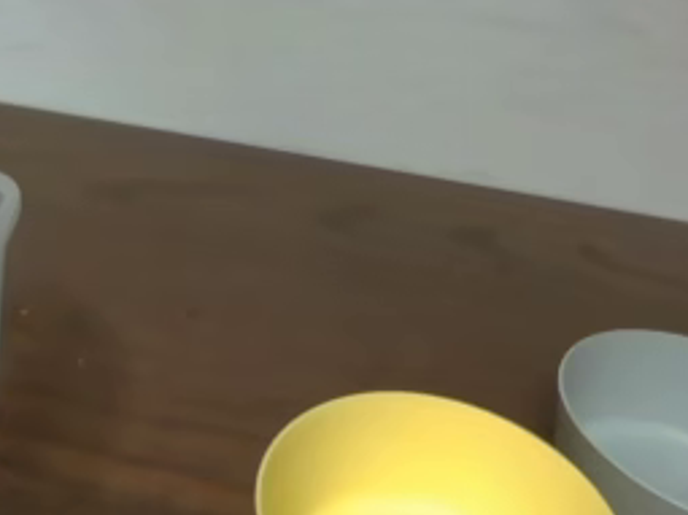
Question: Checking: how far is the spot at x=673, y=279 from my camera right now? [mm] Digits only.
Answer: 549

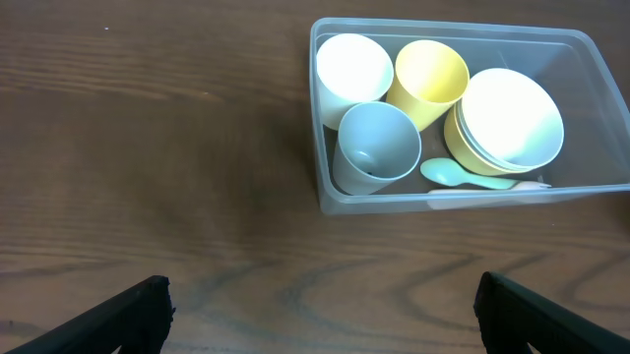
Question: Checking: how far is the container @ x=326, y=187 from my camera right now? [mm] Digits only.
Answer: 252

